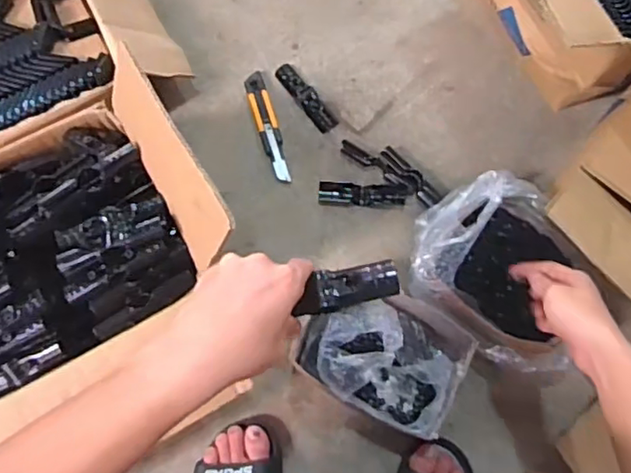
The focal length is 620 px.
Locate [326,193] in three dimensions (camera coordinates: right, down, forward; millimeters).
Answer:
(17, -65, 931)

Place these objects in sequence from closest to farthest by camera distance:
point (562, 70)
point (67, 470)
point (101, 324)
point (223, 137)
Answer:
point (67, 470) < point (101, 324) < point (562, 70) < point (223, 137)

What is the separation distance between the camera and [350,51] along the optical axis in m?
0.993

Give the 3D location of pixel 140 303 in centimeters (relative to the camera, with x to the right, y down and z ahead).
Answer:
(-20.9, 7.9, 74.9)

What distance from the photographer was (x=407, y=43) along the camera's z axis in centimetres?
99.6

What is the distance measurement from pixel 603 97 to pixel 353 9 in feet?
1.367

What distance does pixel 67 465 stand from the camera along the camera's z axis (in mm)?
373

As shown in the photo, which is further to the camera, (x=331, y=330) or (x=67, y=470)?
(x=331, y=330)

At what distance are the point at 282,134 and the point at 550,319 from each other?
19.49 inches

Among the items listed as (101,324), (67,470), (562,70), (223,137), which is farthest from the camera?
(223,137)

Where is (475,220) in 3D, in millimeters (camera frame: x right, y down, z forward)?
(203, -21, 784)

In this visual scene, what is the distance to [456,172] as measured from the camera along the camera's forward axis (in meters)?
0.937

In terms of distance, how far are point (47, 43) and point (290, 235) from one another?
1.528 ft

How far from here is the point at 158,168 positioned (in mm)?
746

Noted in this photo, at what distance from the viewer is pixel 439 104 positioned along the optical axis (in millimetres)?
966

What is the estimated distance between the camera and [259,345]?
0.427 metres

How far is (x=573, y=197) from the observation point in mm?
740

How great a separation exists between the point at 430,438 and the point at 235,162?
18.62 inches

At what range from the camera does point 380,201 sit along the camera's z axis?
3.047 feet

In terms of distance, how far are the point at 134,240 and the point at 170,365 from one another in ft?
1.193

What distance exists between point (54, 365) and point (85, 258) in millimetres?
130

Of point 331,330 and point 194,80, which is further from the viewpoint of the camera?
point 194,80

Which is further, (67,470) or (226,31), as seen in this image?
(226,31)
